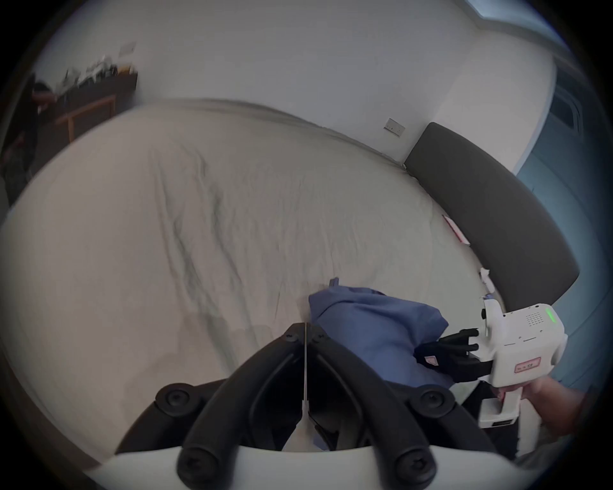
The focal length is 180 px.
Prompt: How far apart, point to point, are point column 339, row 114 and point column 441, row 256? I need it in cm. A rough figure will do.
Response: approximately 112 cm

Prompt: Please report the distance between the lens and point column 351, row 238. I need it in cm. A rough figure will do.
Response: approximately 33 cm

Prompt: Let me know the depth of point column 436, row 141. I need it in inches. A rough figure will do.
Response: approximately 39 in

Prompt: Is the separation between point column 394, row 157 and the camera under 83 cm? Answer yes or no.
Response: no

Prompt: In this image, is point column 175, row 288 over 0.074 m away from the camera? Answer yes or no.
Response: yes

